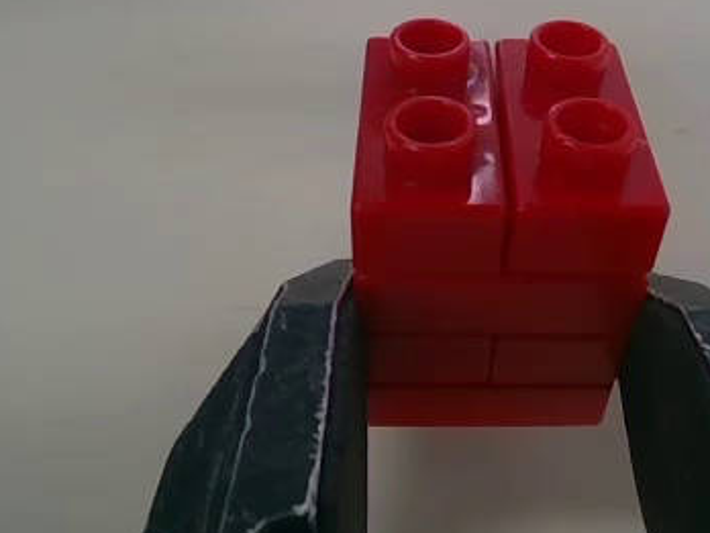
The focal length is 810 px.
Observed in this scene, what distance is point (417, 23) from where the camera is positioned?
0.089 metres

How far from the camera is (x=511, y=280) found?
0.082 m

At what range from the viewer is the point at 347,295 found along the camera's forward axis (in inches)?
3.34

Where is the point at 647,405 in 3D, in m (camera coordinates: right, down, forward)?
(0.031, 0.015, 0.083)

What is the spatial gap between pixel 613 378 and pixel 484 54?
0.042 meters

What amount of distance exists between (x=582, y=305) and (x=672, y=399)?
1.3 cm

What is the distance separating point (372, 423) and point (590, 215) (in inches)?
1.53

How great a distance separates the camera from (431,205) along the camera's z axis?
0.253 ft

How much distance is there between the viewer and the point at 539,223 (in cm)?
7.7

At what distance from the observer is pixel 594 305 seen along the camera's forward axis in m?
0.084

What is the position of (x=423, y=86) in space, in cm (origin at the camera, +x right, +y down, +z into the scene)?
(0.8, -2.0, 8.7)

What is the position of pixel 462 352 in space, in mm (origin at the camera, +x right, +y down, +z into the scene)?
(12, 10, 91)

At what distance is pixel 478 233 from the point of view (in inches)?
3.09

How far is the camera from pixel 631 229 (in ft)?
0.250

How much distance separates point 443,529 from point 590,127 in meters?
0.051

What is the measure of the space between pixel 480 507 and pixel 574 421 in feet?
0.050

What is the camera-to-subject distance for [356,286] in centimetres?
8.5
